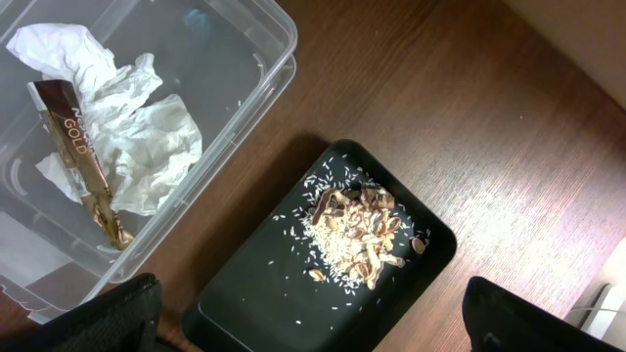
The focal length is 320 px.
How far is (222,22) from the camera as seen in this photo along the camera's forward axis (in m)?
0.352

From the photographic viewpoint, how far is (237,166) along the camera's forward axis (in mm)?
361

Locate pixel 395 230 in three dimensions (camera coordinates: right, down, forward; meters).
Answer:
(0.101, 0.066, 0.376)

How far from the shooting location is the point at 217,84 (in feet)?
1.163

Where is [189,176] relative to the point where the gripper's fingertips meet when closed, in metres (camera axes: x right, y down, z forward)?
(-0.110, -0.033, 0.194)

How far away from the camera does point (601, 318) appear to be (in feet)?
3.476

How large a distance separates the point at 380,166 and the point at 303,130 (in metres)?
0.097

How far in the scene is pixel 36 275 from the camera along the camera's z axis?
0.278 meters

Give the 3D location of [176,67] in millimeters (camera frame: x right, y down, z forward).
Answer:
(-148, -119, 350)

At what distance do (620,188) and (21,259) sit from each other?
2.248 ft

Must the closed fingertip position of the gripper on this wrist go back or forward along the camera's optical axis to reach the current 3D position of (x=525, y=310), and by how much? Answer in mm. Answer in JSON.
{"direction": "back", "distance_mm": 24}

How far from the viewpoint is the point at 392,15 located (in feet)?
1.224

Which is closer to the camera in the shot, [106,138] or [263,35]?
[106,138]

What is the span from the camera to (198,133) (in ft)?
1.063

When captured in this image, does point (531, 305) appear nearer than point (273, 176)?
Yes

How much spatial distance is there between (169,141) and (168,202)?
7.1 cm

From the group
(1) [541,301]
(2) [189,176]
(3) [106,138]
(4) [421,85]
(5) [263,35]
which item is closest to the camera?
(2) [189,176]

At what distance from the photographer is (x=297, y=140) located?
367 millimetres

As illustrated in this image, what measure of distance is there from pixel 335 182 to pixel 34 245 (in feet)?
1.018

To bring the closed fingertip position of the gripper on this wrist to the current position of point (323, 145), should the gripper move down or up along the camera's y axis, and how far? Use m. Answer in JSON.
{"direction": "up", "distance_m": 0.070}

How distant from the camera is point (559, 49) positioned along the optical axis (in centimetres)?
39.7

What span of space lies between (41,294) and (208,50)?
0.279m

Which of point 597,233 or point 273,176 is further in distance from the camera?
point 597,233

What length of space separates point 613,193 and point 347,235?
1.192ft

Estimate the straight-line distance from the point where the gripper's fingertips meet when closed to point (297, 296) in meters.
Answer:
0.300

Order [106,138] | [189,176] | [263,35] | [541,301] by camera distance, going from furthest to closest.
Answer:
[541,301]
[263,35]
[106,138]
[189,176]

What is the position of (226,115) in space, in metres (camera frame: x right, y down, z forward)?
(-0.094, -0.066, 0.356)
